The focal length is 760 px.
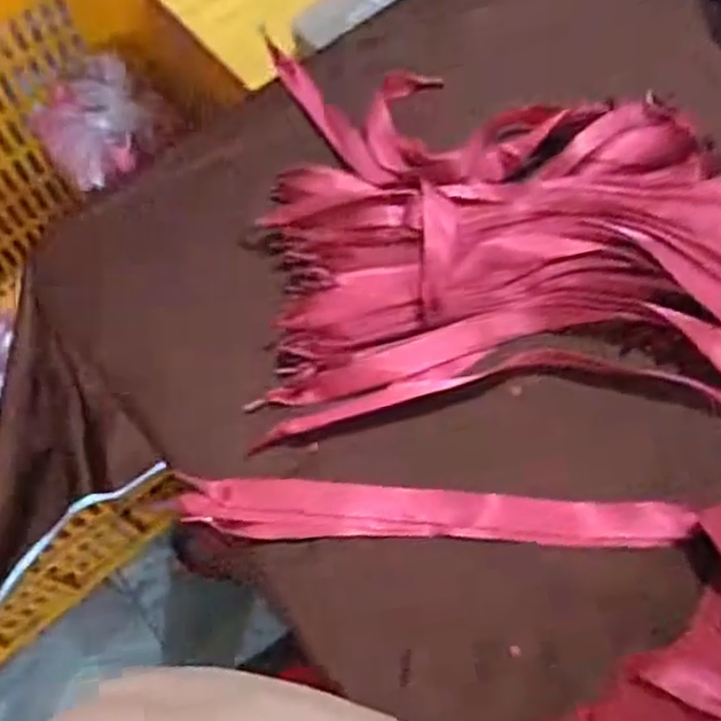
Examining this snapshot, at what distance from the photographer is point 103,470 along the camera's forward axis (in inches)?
25.37

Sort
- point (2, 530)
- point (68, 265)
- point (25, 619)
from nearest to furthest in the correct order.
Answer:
point (68, 265) → point (2, 530) → point (25, 619)

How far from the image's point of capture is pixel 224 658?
906 millimetres

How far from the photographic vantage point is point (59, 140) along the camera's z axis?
3.168 feet

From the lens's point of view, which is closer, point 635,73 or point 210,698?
point 210,698

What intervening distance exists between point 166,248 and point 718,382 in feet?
1.258

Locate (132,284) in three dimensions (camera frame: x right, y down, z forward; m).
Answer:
(-0.166, -0.055, 0.562)

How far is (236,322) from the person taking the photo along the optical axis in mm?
593

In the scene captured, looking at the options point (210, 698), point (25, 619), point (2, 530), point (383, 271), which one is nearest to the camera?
point (210, 698)

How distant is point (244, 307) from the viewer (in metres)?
0.590

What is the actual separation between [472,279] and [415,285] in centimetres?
3.6

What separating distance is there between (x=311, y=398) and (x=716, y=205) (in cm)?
27.6

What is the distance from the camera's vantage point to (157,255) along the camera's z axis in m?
0.561

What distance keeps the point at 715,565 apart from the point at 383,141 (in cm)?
33.5

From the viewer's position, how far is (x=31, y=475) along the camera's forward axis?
23.54 inches

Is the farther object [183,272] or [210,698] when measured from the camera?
[183,272]

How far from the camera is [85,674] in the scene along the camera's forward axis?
900 millimetres

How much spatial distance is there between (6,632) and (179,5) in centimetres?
71.0

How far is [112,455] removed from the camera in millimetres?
643

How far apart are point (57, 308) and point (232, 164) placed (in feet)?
0.526

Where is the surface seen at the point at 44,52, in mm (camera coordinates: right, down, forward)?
(-373, -364, 916)

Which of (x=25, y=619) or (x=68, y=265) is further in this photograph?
(x=25, y=619)

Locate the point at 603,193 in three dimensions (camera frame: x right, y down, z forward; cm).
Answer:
(15.2, -10.5, 47.9)
